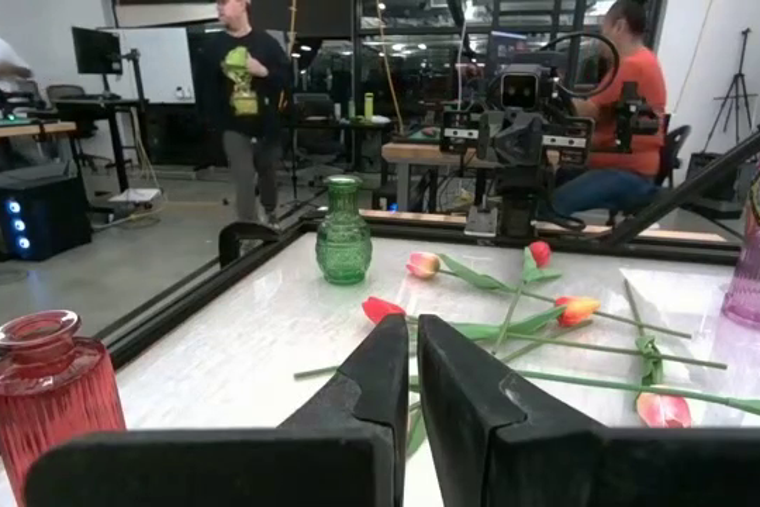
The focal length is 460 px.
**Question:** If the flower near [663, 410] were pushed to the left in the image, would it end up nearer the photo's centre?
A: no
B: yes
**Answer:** B: yes

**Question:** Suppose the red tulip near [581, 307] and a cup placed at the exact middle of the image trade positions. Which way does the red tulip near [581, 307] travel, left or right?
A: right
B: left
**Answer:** B: left

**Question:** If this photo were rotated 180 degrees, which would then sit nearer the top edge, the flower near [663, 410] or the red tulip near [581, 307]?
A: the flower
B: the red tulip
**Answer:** A: the flower

